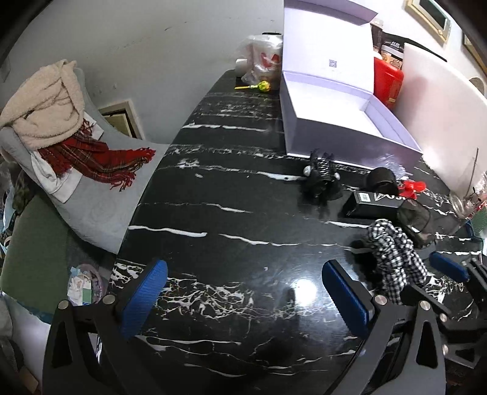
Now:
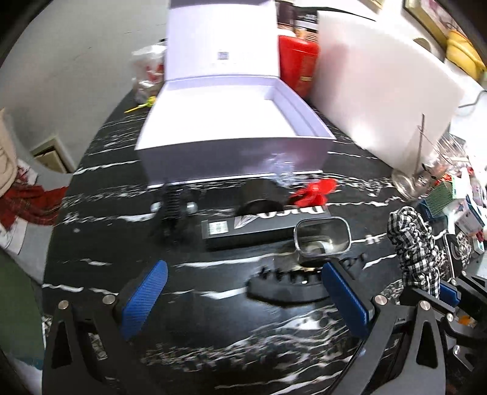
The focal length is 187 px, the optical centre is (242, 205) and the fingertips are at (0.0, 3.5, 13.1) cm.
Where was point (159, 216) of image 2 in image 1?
[312, 178]
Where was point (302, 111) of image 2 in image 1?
[395, 127]
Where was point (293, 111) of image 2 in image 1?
[387, 125]
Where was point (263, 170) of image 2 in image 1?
[375, 165]
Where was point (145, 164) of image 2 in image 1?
[290, 133]
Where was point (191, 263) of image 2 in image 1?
[334, 222]
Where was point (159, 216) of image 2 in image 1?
[311, 178]
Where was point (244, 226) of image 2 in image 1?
[379, 200]
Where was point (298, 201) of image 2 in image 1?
[401, 193]
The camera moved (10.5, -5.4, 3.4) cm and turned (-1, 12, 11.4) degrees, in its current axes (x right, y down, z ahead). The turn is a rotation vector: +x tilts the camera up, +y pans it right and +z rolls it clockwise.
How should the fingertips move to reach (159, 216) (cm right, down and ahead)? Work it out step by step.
Match in image 1: (312, 178)
Lens distortion: too large to triangulate
Depth by eye ≈ 15.9 cm
Right of the camera ≈ -7.6 cm
Down from the camera ≈ 1.0 cm
Offset = (right, down, depth) − fingertips = (-7.6, 1.0, 15.9) − (0.0, 3.5, 13.1) = (-7.6, -2.5, 2.8) cm
Between the fingers? no
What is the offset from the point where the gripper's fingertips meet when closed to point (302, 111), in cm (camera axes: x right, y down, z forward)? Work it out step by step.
Match in image 1: (395, 127)
Lens distortion: too large to triangulate
Depth by eye ≈ 25.3 cm
Right of the camera ≈ 9.2 cm
Down from the camera ≈ -14.6 cm
Offset = (right, down, depth) − fingertips = (9.2, -14.6, 25.3) − (0.0, 3.5, 13.1) = (9.2, -18.1, 12.2) cm
Between the fingers? no
